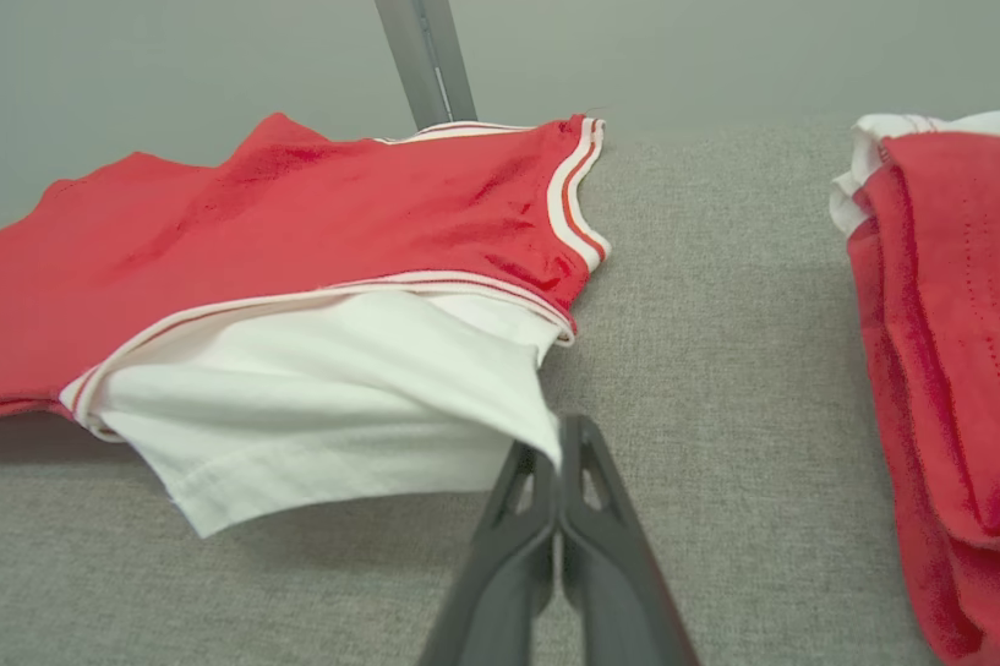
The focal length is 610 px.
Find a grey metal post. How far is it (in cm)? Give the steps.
Location: (422, 36)
Edges: (388, 41), (454, 25)
Size in pixels = sqrt((454 - 388)^2 + (41 - 25)^2) = 68 px
Actual size: about 7.3 cm
Depth = focal length * actual size / size in pixels = 610 * 7.3 / 68 = 65.5 cm
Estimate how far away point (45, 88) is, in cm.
71.0
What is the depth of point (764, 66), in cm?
60.0
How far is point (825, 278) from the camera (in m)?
0.226
